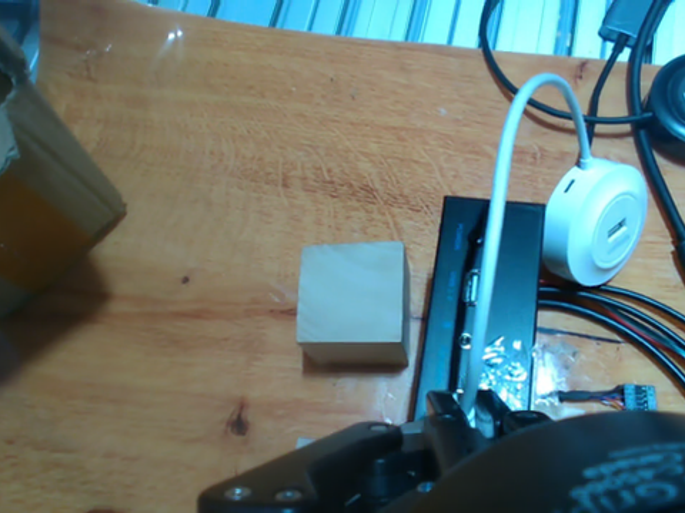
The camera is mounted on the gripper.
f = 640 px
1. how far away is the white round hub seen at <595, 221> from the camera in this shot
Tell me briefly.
Roughly 28.5 cm.
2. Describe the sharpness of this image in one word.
Soft
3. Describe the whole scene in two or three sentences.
A black gripper reaches in from the bottom of the view over a wooden tabletop, with its jaws at a white cable that loops up to a round white device. A plain pale block sits near the middle beside a flat black box, and part of a cardboard box is at the left. Black cables run along the right side, and a ridged, bluish surface shows beyond the table's far edge.
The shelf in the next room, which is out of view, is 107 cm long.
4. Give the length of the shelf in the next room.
107 cm
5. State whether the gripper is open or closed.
The gripper looks closed, with its jaws together around the white cable.
